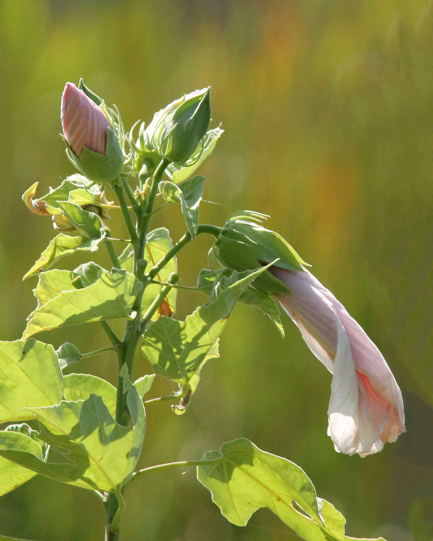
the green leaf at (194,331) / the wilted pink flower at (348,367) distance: 6 cm
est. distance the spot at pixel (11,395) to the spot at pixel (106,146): 10 cm
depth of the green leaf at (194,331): 29 cm
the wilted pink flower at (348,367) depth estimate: 30 cm
